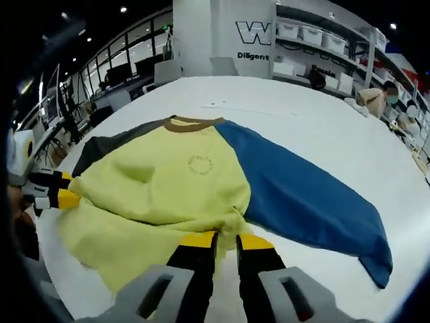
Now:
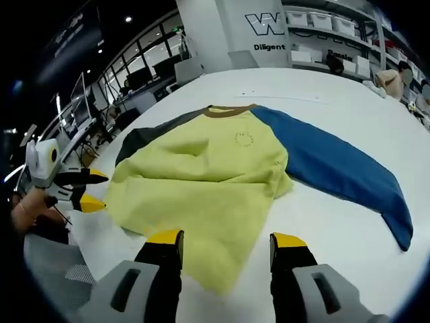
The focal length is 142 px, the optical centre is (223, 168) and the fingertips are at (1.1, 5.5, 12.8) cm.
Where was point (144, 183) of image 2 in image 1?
[90, 212]
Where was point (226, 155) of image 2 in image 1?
[176, 187]
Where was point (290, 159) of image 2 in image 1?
[253, 198]
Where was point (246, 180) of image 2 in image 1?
[194, 227]
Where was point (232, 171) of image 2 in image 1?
[179, 212]
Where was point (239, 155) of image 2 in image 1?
[191, 188]
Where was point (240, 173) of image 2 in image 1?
[188, 218]
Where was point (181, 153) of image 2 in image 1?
[129, 177]
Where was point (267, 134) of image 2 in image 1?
[229, 160]
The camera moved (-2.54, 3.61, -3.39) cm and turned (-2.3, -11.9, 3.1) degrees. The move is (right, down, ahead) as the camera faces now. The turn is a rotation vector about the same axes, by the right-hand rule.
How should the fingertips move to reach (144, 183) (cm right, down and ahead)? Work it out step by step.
Match in image 1: (90, 212)
Lens distortion: too large to triangulate
Estimated depth ≈ 18.8 cm
Right of the camera ≈ -11.8 cm
Down from the camera ≈ 2.2 cm
From the fingertips = (right, down, depth) - fingertips = (-11.8, 2.2, 18.8) - (1.1, 5.5, 12.8) = (-12.9, -3.3, 6.0) cm
Would closing now pinch that exact spot? no
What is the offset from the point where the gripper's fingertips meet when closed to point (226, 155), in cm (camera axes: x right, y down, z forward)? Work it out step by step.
Match in image 1: (176, 187)
Lens distortion: small
With the camera's turn undone = (176, 187) rotated by (2.3, 11.9, -3.1) degrees = (208, 182)
Shift in y = 182 - 155 = 27 px
Pixels from centre = 182 - 168 = 14 px
Depth = (focal length · move down - pixels from centre · move ahead) / shift = (142 · 3.61 - 14 · (-3.39)) / 27 = (512.62 - (-47.46)) / 27 = 560.08 / 27 = 20.7 cm
Right of the camera = (x - centre x) · depth / focal length = (226 - 223) · 20.7 / 142 = 0.4 cm
Down from the camera = (y - centre y) · depth / focal length = (155 - 168) · 20.7 / 142 = -1.9 cm
From the fingertips = (right, down, depth) - fingertips = (0.4, -1.9, 20.7) - (1.1, 5.5, 12.8) = (-0.7, -7.4, 7.9) cm
Would closing now pinch that exact spot? no
